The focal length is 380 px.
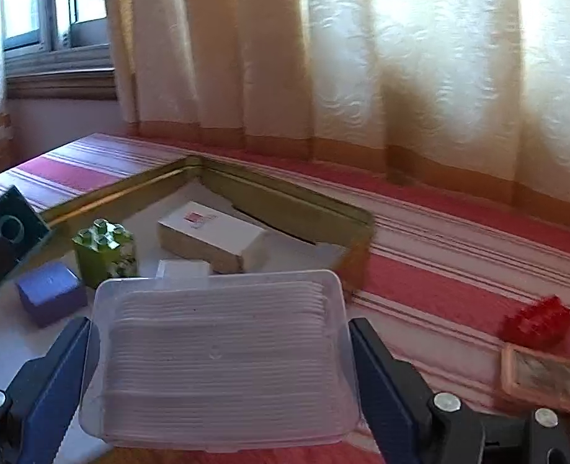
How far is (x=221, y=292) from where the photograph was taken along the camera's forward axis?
117 mm

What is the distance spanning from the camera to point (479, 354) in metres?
0.225

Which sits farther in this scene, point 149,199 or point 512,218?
point 512,218

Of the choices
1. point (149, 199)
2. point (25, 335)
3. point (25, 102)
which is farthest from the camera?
point (25, 102)

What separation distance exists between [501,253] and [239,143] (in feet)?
1.172

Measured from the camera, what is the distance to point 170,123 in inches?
21.07

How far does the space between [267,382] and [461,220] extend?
348 mm

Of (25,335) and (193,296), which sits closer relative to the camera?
(193,296)

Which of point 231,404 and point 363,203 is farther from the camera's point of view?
point 363,203

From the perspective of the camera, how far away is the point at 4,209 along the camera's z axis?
5.43 inches

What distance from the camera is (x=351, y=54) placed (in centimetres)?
37.8

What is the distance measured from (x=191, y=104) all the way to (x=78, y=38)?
49.8cm

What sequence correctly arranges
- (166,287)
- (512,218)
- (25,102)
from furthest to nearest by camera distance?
(25,102)
(512,218)
(166,287)

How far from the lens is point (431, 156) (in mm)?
425

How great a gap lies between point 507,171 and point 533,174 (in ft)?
0.124

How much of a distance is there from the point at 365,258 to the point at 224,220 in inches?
4.30

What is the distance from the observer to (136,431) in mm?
92

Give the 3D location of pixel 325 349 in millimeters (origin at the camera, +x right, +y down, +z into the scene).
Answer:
(13, 34, 107)

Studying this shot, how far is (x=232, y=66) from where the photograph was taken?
45.0cm

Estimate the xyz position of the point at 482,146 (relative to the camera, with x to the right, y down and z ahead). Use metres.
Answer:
(0.226, -0.092, 0.382)

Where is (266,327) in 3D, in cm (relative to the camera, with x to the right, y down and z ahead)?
(-0.5, 2.8, 11.1)

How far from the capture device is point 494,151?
379 mm

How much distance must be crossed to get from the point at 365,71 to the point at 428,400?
377 millimetres
